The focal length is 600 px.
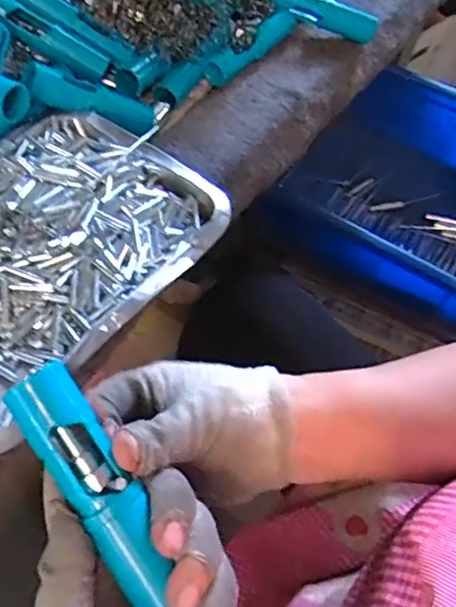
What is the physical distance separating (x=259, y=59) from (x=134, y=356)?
58.2 cm

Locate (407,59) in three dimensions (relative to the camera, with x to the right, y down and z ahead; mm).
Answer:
(410, -562, 1342)

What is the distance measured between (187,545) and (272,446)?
0.233 ft

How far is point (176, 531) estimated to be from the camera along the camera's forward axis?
10.23 inches

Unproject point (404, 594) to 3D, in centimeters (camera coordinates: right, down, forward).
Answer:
(8.0, 13.1, 30.3)

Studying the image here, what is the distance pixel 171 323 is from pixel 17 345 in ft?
2.27

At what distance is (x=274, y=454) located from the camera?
12.53 inches

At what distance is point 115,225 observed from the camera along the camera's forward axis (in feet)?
1.36

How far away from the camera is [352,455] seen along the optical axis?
34.5 cm

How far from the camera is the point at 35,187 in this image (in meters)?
0.41

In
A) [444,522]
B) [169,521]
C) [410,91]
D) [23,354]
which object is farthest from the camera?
[410,91]

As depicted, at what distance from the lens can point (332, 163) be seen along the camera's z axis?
92.9 centimetres

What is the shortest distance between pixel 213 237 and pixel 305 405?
0.15 metres

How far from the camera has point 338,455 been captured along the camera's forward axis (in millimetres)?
342

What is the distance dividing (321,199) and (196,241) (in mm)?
550

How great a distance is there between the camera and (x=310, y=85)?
577mm

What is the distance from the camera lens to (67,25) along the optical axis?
50.9cm

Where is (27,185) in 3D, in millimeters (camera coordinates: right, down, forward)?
(-145, -86, 416)

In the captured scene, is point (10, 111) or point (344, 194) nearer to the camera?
point (10, 111)

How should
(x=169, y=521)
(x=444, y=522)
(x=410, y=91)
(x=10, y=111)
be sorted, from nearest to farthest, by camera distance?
1. (x=169, y=521)
2. (x=444, y=522)
3. (x=10, y=111)
4. (x=410, y=91)

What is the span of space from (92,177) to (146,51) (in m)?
0.17

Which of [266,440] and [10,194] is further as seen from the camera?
[10,194]
